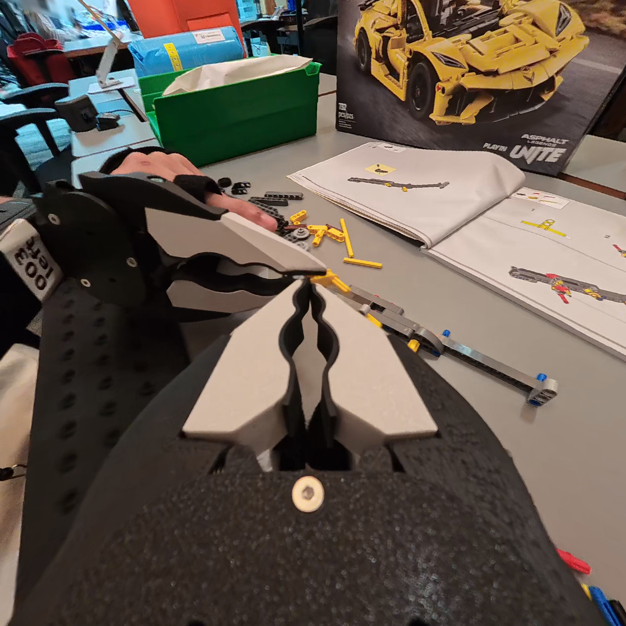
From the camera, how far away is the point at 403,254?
27.7 cm

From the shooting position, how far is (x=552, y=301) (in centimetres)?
21.9

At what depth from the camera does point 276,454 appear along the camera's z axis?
16.3cm

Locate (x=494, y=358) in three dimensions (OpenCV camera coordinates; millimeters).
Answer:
(135, 34, 195)

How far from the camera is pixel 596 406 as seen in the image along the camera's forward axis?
0.552 ft

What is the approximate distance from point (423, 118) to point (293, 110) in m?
0.222

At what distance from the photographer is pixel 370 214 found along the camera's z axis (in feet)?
1.020

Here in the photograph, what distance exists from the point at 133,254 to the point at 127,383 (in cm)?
9.0

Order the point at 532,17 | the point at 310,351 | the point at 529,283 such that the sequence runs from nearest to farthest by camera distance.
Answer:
the point at 310,351
the point at 529,283
the point at 532,17

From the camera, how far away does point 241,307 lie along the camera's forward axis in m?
0.170

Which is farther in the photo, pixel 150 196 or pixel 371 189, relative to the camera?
pixel 371 189

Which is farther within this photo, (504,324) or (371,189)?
(371,189)

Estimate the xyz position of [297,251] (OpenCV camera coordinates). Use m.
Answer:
(-0.009, -0.035, 0.150)

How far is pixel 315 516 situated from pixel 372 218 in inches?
12.26

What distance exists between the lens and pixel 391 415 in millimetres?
68

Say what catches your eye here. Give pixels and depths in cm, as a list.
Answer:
- tabletop (522,442): 15.9 cm
- green bin (237,108): 42.3 cm
- grey beam assembly (440,342): 19.6 cm
- open instruction booklet (474,220): 29.7 cm

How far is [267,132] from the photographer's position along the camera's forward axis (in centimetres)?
47.6

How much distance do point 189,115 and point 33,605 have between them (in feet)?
1.702
